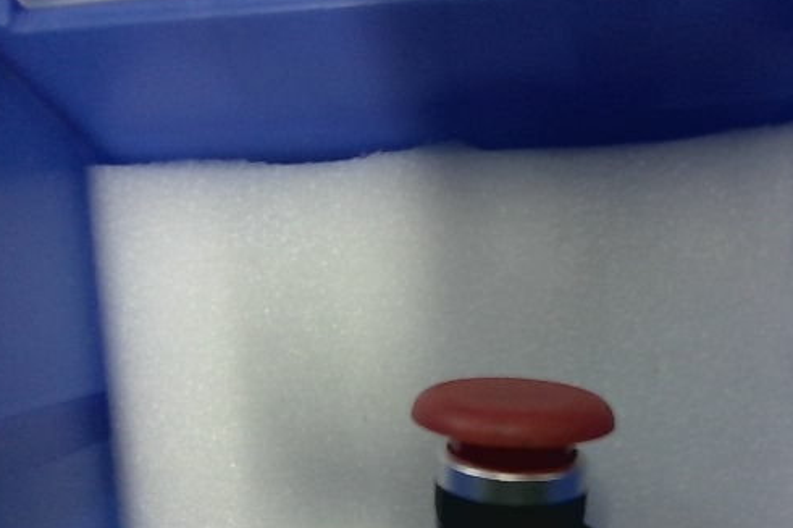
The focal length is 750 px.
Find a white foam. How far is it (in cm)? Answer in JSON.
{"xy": [288, 301], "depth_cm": 17.8}
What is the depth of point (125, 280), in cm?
17.7
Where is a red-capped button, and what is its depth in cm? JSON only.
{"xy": [520, 414], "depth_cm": 14.1}
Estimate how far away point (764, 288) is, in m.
0.176
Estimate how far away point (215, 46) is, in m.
0.146
